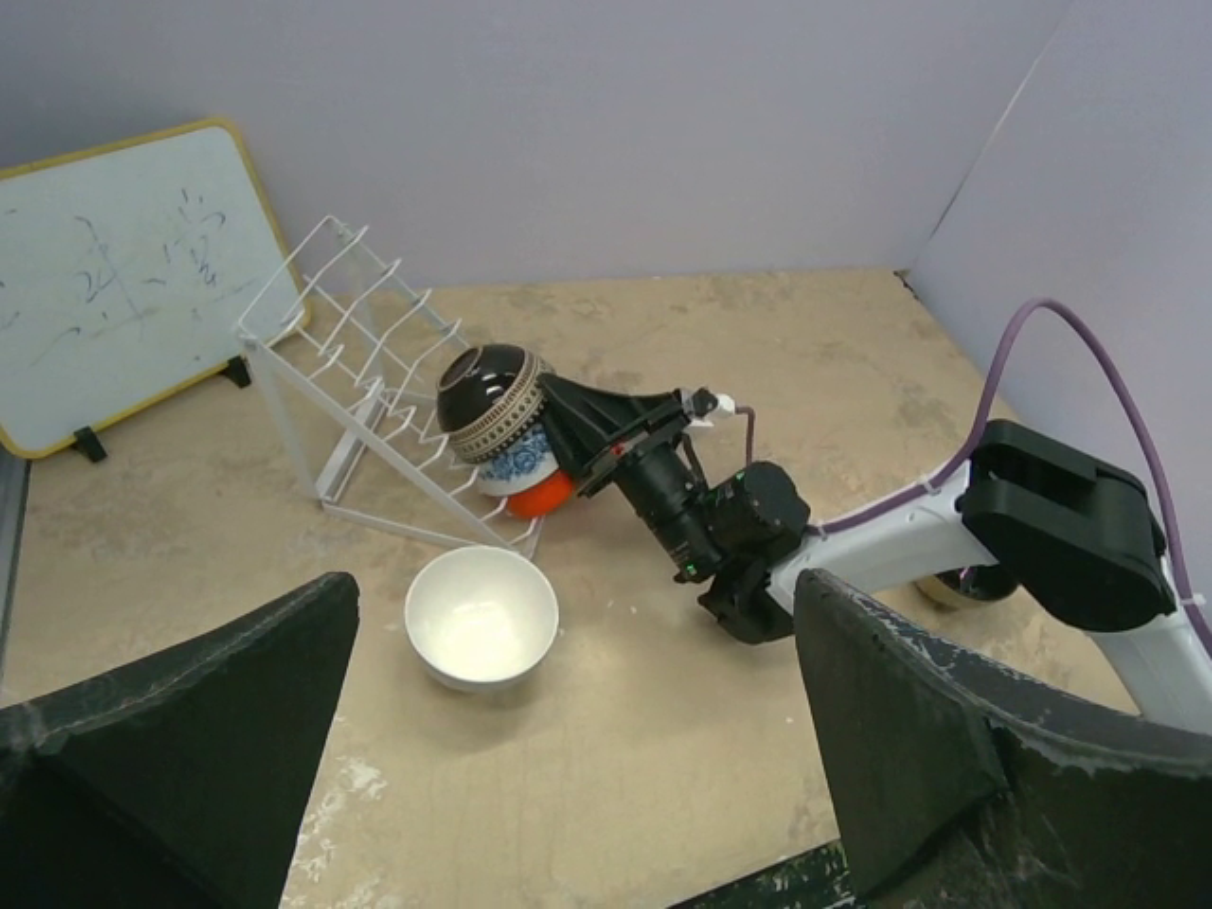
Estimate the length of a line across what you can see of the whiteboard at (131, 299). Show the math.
Real span ≈ 21.6 cm
Edge pixels: (95, 152), (156, 401)
Span in pixels = √((156 - 95)² + (401 - 152)²) = 256 px
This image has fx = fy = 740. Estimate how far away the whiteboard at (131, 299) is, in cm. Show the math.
Depth = focal length × real span / span in pixels = 740 × 21.6 / 256 = 62.4 cm
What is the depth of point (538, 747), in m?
0.58
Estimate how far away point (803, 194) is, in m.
1.00
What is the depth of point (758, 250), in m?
1.05
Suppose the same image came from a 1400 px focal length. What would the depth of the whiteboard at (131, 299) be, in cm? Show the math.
Depth = focal length × real span / span in pixels = 1400 × 21.6 / 256 = 118.1 cm
